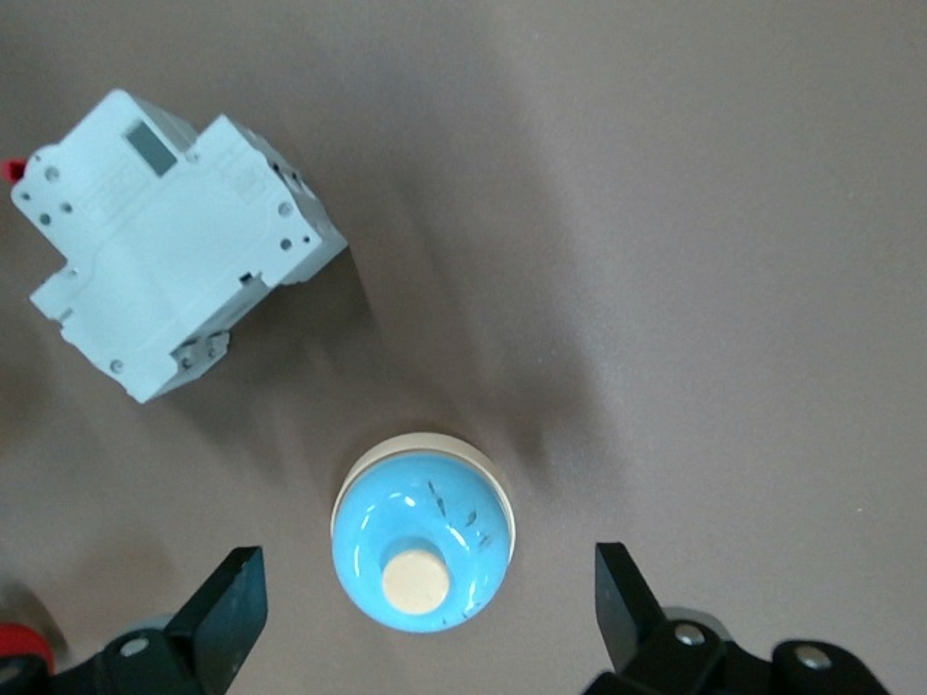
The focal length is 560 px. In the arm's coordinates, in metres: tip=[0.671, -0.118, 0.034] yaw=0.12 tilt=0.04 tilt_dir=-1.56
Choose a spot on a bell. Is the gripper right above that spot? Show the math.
Bell: at (423, 539)
Spot straight below the gripper: (429, 553)
Error right in the image ≈ -0.003 m
Error up in the image ≈ 0.002 m
Image right, in the arm's axes = (cos(yaw), sin(yaw)) = (cos(0.12), sin(0.12)) = (0.993, 0.120)
Image up, in the arm's axes = (-sin(yaw), cos(yaw)) = (-0.120, 0.993)
Move = error right × image right + error up × image up = -0.003 × (0.993, 0.120) + 0.002 × (-0.120, 0.993) = (-0.003, 0.002) m
New position = tip + move = (0.671, -0.118) + (-0.003, 0.002) = (0.668, -0.116) m
Distance to move = √((-0.003)² + 0.002²) = 0.004 m
Lined up (within 0.02 m)? 0.004 < 0.02, so yes
